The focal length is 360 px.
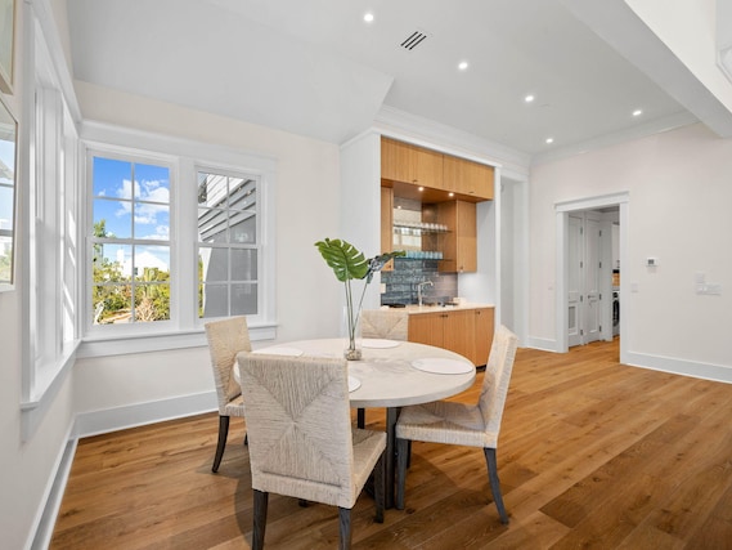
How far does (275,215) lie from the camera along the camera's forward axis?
356 centimetres

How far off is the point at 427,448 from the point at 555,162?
5069mm

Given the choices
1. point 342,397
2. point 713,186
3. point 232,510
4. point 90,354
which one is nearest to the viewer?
point 342,397

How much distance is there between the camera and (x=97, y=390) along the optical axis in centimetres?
268

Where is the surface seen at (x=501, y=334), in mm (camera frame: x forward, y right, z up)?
(1995, 736, -324)

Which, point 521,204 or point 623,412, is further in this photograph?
point 521,204

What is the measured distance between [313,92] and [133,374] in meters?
2.93

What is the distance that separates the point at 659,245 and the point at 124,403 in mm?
6156

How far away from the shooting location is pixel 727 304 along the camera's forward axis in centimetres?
422

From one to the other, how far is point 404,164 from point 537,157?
3.13 meters

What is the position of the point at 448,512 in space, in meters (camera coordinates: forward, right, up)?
(1.88, 0.42, -1.23)

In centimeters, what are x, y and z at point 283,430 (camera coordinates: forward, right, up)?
(136, -32, -59)

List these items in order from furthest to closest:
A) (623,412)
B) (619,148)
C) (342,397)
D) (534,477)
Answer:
1. (619,148)
2. (623,412)
3. (534,477)
4. (342,397)

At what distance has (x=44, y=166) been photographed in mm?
2105

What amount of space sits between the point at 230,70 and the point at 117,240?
1691 mm

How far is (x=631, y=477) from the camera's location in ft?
7.40

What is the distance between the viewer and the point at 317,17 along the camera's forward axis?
8.97 feet

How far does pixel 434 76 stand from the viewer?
11.8 ft

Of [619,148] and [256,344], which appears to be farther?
[619,148]

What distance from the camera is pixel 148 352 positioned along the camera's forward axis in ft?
9.52

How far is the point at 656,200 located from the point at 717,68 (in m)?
1.84

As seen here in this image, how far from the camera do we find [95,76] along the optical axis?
2.66 meters

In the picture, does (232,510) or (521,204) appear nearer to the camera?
(232,510)
